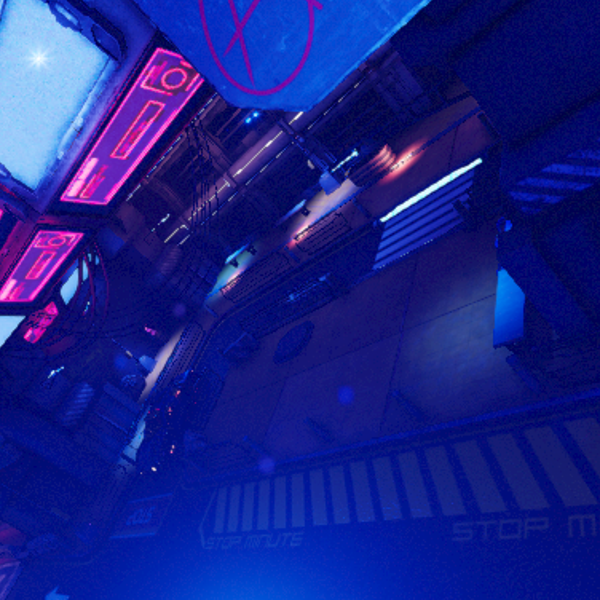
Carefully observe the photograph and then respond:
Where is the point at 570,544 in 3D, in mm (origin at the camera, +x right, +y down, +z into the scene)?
(4315, 4021, 8584)

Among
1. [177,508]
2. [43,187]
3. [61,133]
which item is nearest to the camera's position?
[61,133]

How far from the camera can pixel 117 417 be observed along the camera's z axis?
88.9 ft

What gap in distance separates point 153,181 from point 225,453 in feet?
73.9

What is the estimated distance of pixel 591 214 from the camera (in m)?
9.68

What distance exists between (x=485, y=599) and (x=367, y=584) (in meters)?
2.55

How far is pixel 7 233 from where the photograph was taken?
9.88 metres

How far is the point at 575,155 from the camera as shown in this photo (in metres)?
9.57

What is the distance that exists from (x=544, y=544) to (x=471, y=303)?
22.9ft

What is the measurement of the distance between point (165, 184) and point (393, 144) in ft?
49.3

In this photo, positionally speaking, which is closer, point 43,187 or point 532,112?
point 43,187

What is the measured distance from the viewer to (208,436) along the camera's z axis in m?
20.1

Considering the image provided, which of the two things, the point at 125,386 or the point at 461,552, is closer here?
the point at 461,552

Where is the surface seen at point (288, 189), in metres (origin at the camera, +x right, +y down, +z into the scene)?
(-1.02, -6.58, 33.14)

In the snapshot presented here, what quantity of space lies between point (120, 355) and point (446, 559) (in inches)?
1090

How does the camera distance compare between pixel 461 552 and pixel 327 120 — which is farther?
pixel 327 120

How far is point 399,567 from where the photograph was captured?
10211 millimetres

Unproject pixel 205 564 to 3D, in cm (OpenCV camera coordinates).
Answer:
(-291, 817, 1453)

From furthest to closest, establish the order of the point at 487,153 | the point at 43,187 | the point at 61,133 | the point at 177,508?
the point at 487,153, the point at 177,508, the point at 43,187, the point at 61,133

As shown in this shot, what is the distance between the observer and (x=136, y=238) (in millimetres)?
34172

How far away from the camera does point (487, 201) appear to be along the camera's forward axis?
1820cm

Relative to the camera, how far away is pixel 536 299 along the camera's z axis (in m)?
10.8

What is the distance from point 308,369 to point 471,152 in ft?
33.2
